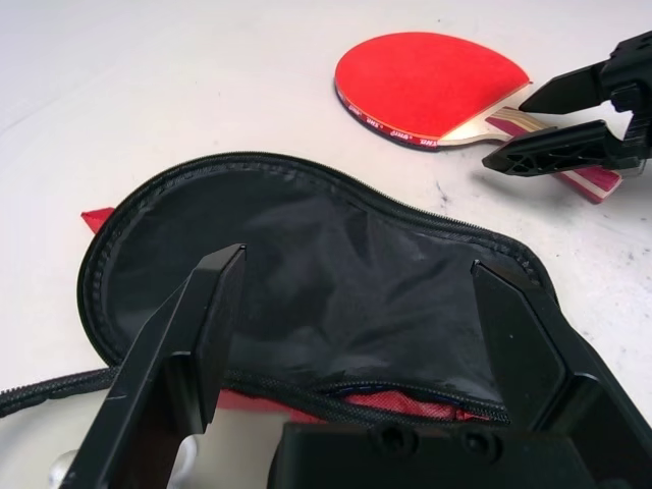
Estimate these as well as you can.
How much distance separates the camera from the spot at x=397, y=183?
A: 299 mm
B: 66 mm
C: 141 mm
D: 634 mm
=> A
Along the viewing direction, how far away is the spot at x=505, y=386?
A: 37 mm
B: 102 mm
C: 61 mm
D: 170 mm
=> B
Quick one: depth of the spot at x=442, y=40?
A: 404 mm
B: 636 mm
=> A
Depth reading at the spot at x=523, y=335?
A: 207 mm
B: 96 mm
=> B
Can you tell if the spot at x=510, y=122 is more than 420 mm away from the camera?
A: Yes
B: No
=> B
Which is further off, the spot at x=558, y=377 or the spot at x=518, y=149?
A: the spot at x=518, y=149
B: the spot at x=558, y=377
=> A
